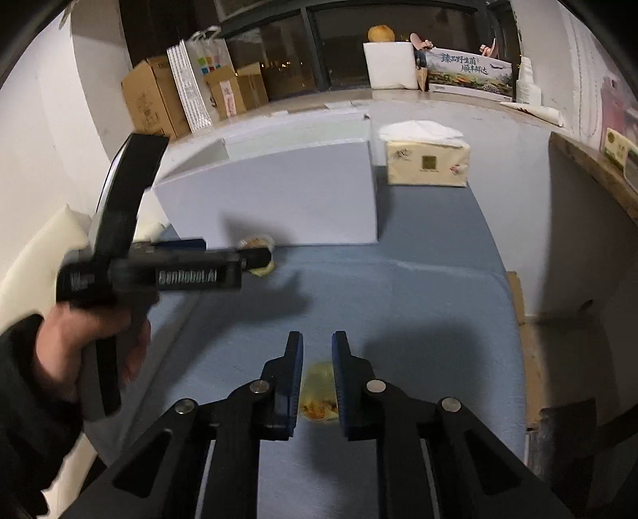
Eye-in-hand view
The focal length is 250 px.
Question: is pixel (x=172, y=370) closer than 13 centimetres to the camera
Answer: No.

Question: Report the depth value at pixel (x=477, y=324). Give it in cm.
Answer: 17 centimetres.

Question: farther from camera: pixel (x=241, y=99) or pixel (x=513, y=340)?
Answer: Pixel (x=241, y=99).

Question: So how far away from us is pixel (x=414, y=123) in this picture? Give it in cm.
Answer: 29 centimetres.

